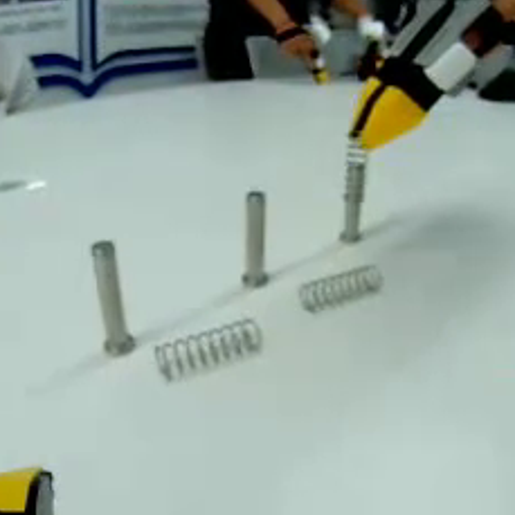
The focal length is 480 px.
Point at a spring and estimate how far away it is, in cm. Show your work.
Position in the image: (199, 351)
Endpoints: (157, 364), (260, 333)
Size in the image = √((260 - 157)² + (364 - 333)²) = 108 px
Physical size ≈ 5.6 cm
Depth = focal length × physical size / size in the image = 480 × 5.6 / 108 = 24.9 cm
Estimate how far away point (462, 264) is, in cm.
33.4
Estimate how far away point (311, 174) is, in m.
0.517
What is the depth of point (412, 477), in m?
0.168
